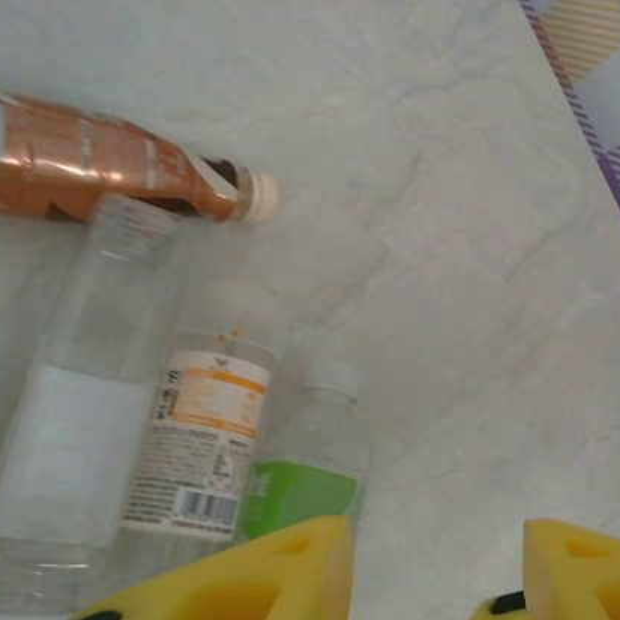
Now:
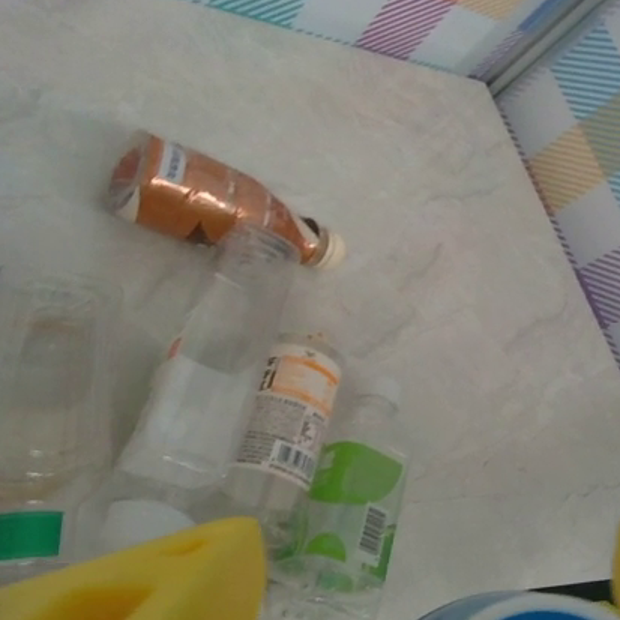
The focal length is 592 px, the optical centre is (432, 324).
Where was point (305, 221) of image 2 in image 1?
[215, 167]
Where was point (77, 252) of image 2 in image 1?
out of view
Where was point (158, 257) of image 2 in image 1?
[23, 244]
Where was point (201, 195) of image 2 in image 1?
[43, 165]
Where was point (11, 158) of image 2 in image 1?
out of view
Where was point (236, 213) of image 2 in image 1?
[103, 180]
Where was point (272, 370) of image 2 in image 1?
[174, 388]
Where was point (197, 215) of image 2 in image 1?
[44, 192]
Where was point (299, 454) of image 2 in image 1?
[212, 499]
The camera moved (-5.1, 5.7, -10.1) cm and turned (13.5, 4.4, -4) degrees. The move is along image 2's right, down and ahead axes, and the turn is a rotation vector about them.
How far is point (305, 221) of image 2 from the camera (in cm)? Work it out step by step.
In image 1: (215, 167)
Lens distortion: small
Corrected for the turn = (215, 167) rotated by (-13.5, -4.4, 4) degrees = (178, 291)
Parallax in x = 178 - 305 = -127 px
Pixels from centre = 178 - 432 = -254 px
Depth = (focal length × move right - pixels from centre × move ahead) / parallax = (592 × (-5.1) - (-254) × (-10.1)) / (-127) = (-3019.2 - 2565.4) / (-127) = -5584.6 / (-127) = 44.0 cm
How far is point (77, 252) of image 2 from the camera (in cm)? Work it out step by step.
In image 1: out of view, so can't triangulate
Depth by eye ≈ 35.3 cm
